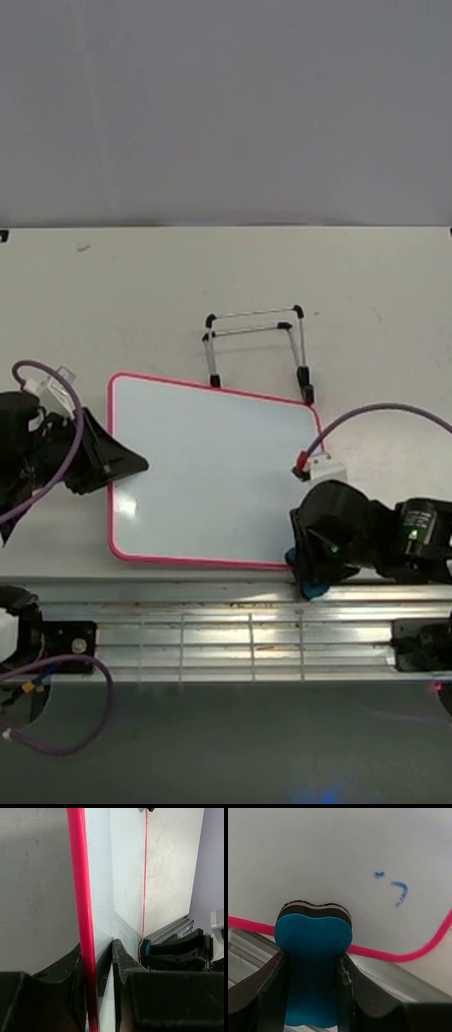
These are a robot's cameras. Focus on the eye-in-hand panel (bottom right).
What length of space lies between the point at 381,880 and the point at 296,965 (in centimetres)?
7.7

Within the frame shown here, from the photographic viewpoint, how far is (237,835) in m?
0.179

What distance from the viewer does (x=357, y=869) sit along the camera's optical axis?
0.557 ft

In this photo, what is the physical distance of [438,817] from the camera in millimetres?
151

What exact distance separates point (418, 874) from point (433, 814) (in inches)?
1.34

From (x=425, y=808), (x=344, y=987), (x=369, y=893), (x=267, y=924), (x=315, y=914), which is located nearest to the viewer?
(x=344, y=987)

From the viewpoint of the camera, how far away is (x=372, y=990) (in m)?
0.089

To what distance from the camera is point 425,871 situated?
0.162 metres

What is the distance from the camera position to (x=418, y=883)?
16.5 cm

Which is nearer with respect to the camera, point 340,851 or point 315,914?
point 315,914

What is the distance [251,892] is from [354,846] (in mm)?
83

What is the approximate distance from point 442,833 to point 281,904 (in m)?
0.114

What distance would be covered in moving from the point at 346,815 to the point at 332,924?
0.242 ft

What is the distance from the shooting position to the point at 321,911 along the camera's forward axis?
0.131 metres

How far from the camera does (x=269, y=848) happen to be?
177mm

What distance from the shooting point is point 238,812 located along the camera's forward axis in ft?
0.568

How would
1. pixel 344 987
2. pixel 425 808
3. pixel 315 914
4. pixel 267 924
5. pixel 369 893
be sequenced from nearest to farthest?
pixel 344 987, pixel 315 914, pixel 425 808, pixel 369 893, pixel 267 924

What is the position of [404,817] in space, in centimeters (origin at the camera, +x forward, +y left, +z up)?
(15.4, -3.7, 5.9)

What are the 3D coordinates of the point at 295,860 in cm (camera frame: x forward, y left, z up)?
(17.7, 3.0, 4.0)

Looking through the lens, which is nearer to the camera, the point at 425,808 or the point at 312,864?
the point at 425,808

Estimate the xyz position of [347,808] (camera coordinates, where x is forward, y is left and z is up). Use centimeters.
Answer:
(15.9, -0.4, 6.7)

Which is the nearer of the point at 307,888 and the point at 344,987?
the point at 344,987

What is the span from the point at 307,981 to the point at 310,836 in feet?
0.301
